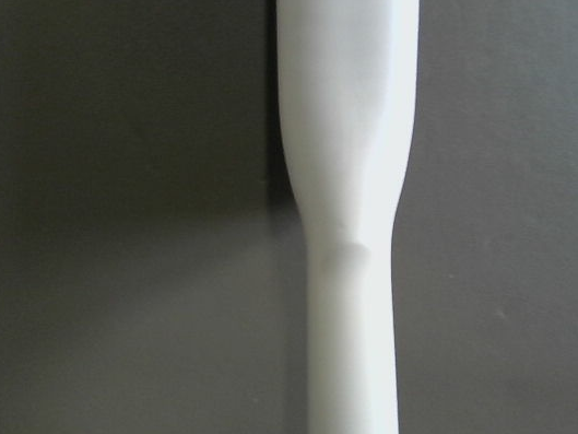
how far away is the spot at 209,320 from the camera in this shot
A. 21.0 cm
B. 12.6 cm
A. 21.0 cm
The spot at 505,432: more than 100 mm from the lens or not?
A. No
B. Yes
B. Yes
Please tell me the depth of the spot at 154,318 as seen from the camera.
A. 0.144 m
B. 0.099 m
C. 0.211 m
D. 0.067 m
C. 0.211 m
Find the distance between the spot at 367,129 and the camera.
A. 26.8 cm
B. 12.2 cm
B. 12.2 cm
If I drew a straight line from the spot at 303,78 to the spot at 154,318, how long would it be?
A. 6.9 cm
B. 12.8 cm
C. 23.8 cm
B. 12.8 cm
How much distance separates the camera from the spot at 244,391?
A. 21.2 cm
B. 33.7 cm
A. 21.2 cm
